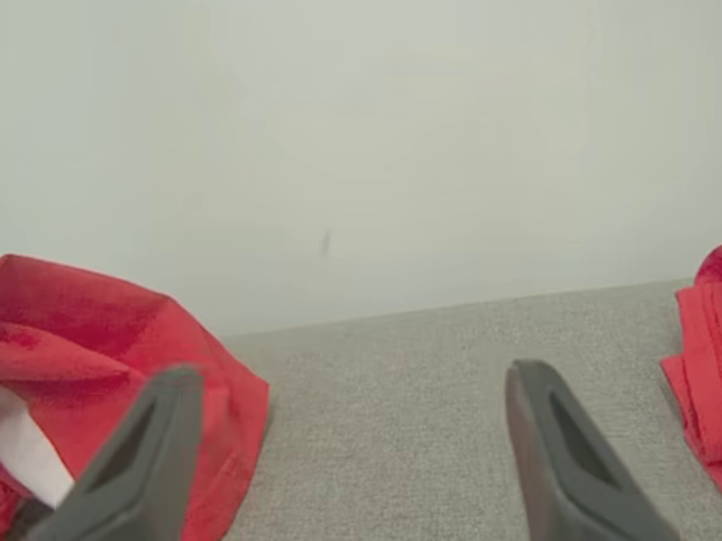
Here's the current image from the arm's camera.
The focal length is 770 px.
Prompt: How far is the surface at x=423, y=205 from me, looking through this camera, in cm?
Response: Around 58.7 cm

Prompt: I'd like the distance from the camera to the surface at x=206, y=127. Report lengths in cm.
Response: Around 58.5 cm

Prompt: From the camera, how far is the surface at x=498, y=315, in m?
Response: Around 0.420 m

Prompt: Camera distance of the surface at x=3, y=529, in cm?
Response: Around 27.3 cm

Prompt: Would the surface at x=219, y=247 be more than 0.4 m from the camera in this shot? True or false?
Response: True

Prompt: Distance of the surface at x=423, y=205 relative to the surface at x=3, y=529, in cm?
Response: Around 38.9 cm

